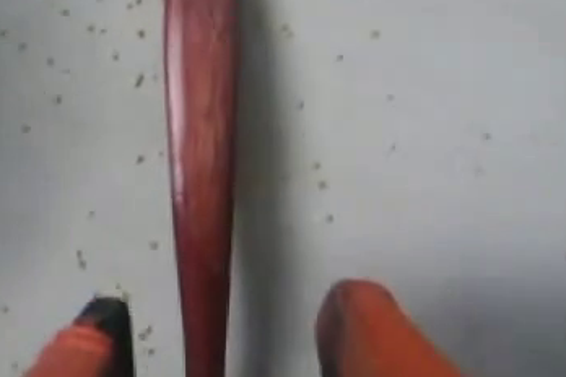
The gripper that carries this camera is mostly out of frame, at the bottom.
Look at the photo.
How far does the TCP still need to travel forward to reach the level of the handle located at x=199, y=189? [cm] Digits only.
3.6
